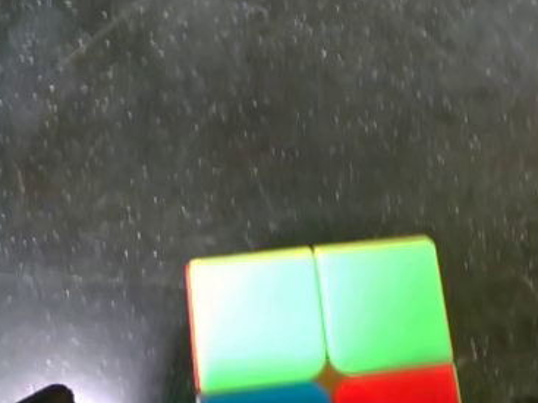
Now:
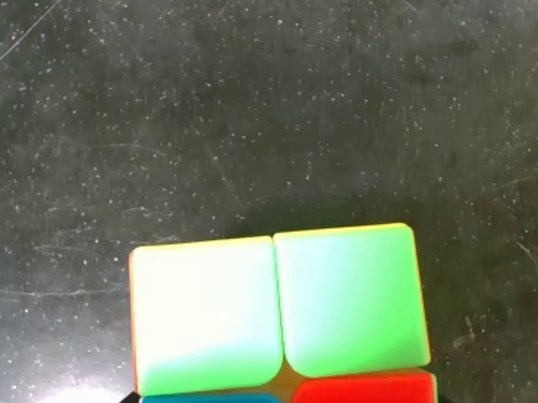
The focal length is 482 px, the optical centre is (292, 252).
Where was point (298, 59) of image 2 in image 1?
[338, 89]
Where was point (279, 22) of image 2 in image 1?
[323, 54]
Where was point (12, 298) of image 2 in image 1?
[55, 279]
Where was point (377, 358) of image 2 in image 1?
[402, 360]
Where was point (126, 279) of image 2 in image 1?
[163, 272]
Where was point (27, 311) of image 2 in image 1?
[68, 293]
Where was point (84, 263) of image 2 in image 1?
[125, 253]
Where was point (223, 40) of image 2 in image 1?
[272, 64]
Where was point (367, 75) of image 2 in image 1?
[399, 110]
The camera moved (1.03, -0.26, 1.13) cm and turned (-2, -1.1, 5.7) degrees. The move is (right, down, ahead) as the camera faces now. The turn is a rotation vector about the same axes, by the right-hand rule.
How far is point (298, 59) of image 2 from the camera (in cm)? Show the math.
Same point in image 1: (338, 89)
Lens distortion: small
With the camera's turn undone = (338, 89) rotated by (2, 1.1, -5.7) degrees = (330, 65)
Parallax in x = 330 - 298 = 32 px
Pixels from centre = 330 - 292 = 38 px
Depth = (focal length × move right - pixels from centre × move ahead) / parallax = (482 × 1.03 - 38 × 1.13) / 32 = (496.46 - 42.94) / 32 = 453.52 / 32 = 14.2 cm
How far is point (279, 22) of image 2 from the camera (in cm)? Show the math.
Same point in image 1: (323, 54)
Lens distortion: small
With the camera's turn undone = (323, 54) rotated by (2, 1.1, -5.7) degrees = (312, 31)
Parallax in x = 312 - 279 = 33 px
Pixels from centre = 312 - 292 = 20 px
Depth = (focal length × move right - pixels from centre × move ahead) / parallax = (482 × 1.03 - 20 × 1.13) / 33 = (496.46 - 22.6) / 33 = 473.86 / 33 = 14.4 cm
